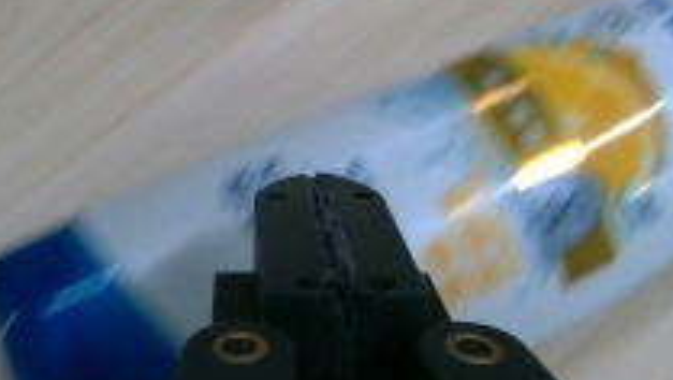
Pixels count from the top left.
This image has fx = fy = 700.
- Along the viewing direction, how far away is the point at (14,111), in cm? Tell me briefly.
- 16.7 centimetres.
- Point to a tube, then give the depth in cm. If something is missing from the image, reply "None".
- (568,152), 14.7 centimetres
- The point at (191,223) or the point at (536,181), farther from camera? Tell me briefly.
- Probably the point at (536,181).
